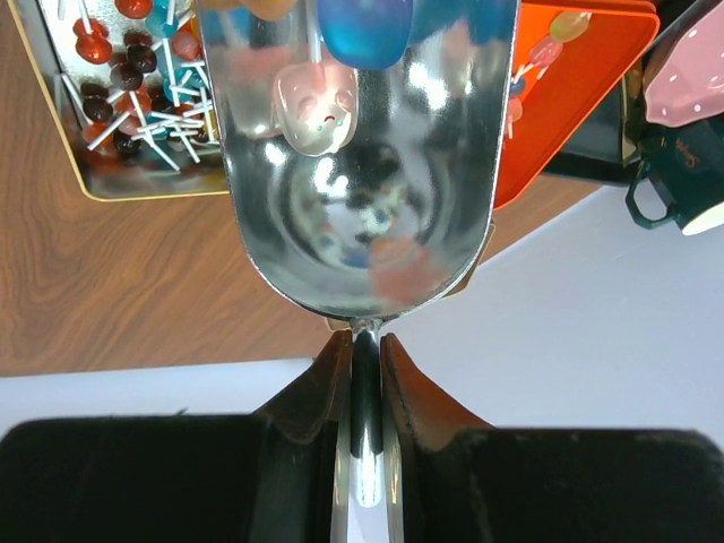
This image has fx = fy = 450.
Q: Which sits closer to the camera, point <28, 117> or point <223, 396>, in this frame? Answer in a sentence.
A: The closer one is point <28, 117>.
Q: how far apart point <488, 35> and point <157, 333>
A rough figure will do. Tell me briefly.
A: Somewhere around 548 millimeters.
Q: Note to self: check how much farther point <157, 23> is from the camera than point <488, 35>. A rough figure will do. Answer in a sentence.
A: Point <157, 23> sits 121 millimeters further back.
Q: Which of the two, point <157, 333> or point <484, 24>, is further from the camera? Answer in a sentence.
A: Point <157, 333> lies farther out.
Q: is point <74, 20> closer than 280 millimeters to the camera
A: Yes.
